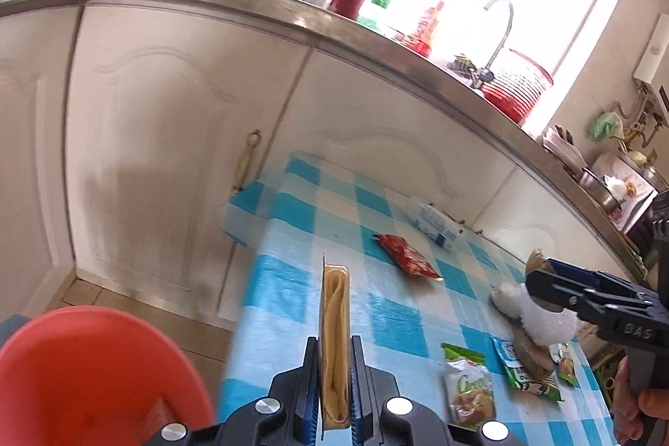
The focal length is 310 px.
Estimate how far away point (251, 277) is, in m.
0.23
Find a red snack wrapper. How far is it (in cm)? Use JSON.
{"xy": [405, 256], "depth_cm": 31.7}
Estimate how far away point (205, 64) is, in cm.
35.1
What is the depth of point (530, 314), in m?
0.31
